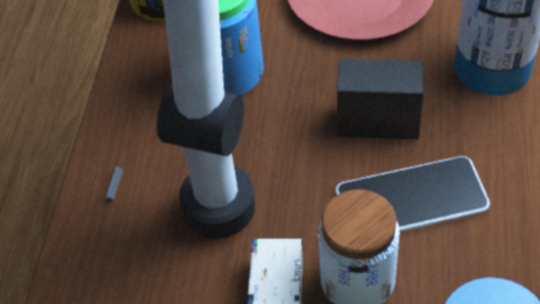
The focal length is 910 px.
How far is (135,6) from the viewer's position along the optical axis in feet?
3.601

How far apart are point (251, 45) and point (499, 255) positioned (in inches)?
13.40

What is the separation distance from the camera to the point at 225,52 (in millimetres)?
959

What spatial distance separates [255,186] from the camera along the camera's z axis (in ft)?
3.104

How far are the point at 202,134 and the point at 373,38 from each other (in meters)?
0.350

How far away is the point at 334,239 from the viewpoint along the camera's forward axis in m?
0.773

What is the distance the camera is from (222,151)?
0.795 meters

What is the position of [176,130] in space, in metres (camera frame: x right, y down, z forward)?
(-0.081, -0.019, 0.796)

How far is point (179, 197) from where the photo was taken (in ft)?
3.100

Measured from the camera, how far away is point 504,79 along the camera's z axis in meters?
0.977

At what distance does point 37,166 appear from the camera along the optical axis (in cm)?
212.6

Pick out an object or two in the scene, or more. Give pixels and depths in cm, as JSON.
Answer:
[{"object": "jar", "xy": [358, 250], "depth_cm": 76.6}, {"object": "phone", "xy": [427, 192], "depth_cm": 91.6}]

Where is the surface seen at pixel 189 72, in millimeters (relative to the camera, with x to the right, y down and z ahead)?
(-66, -65, 754)

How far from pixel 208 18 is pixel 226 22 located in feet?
0.683
